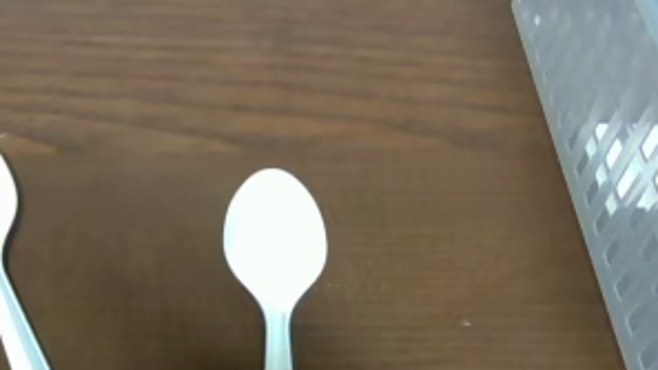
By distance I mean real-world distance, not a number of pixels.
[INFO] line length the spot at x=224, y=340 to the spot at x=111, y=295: 4.3 cm
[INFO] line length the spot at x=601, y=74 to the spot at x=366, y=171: 8.9 cm
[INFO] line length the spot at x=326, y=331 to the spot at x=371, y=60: 14.2 cm
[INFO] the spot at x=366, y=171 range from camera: 29.3 cm
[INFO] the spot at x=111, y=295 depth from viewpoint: 23.9 cm
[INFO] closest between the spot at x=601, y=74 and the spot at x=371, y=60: the spot at x=601, y=74
